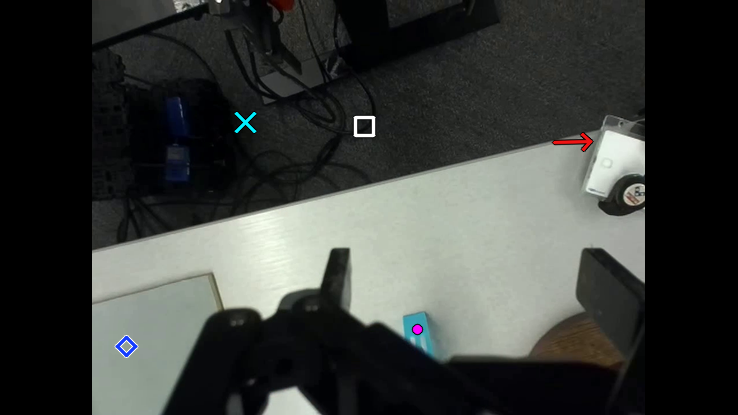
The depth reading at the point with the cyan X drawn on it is one thousand one hundred fifty-six millimetres.
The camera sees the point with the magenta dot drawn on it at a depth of three hundred seventy-one millimetres.
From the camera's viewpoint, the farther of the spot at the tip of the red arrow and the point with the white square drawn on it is the point with the white square drawn on it.
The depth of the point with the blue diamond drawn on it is four hundred nineteen millimetres.
